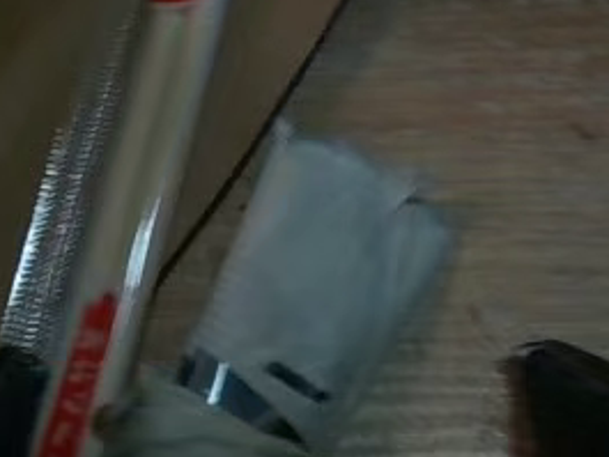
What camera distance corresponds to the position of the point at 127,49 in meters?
0.120

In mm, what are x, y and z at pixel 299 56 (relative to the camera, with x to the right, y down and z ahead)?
(-1, -24, 132)

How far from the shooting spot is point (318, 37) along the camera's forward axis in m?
0.135

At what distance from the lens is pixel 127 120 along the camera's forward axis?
117 mm

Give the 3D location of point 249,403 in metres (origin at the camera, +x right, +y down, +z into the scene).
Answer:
(-0.006, 0.020, 0.105)

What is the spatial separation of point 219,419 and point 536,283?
4.5 centimetres

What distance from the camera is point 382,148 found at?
0.130 metres

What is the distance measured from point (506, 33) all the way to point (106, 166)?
0.199 feet

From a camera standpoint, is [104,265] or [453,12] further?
[453,12]

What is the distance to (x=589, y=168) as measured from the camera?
0.423ft

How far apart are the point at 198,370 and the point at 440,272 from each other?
0.114 feet

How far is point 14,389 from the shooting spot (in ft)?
0.300

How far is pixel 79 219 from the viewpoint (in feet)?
0.370

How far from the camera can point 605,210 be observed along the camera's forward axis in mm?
126

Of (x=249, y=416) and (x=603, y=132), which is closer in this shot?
(x=249, y=416)

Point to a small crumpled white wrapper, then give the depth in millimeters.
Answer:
(233, 377), 106 millimeters
